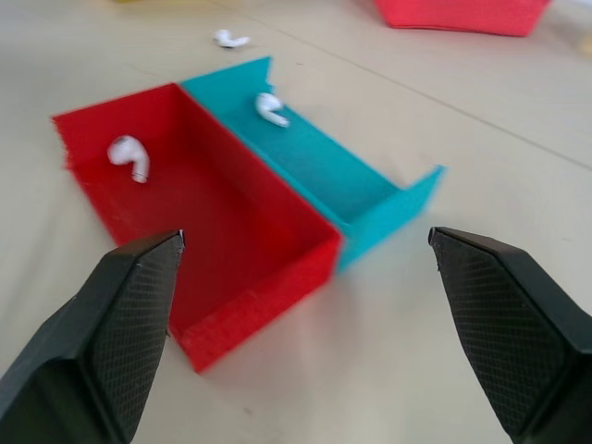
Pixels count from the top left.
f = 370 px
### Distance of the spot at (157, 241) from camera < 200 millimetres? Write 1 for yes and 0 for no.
1

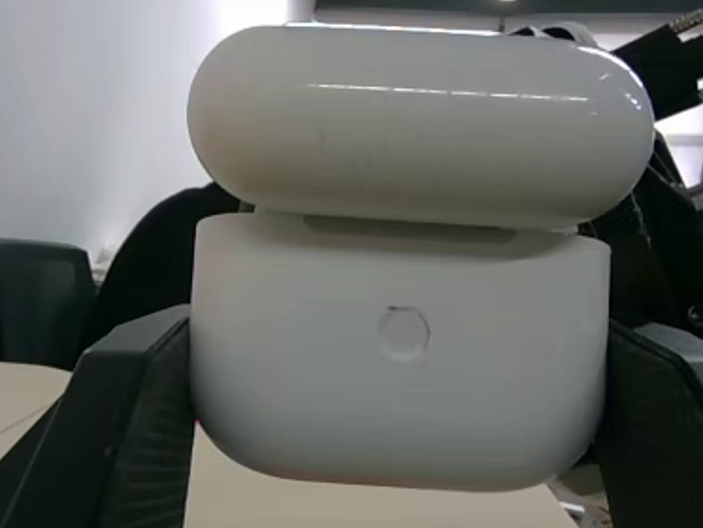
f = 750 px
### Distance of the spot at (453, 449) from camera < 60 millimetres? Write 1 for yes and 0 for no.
0

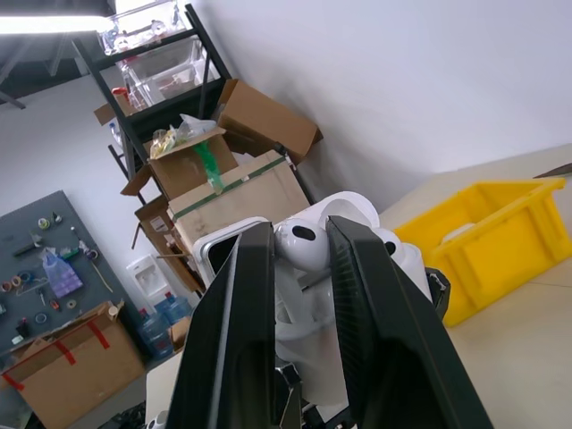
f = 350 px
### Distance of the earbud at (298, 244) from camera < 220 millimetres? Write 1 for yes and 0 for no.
1

